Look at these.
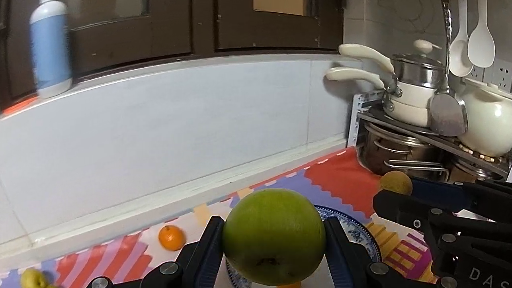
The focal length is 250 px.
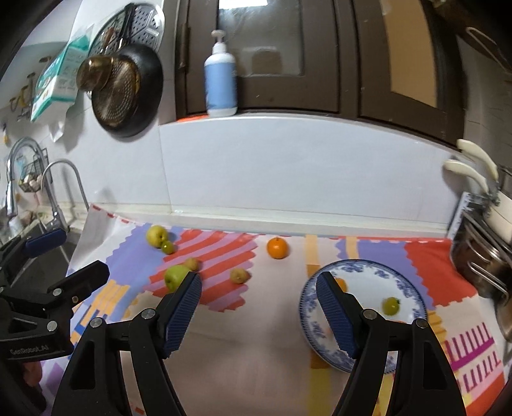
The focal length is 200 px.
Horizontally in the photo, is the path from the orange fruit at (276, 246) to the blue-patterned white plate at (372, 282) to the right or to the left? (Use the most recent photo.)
Right
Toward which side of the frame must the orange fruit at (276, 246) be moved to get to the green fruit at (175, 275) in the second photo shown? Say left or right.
Left
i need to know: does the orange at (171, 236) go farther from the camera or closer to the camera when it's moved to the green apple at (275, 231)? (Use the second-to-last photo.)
Closer
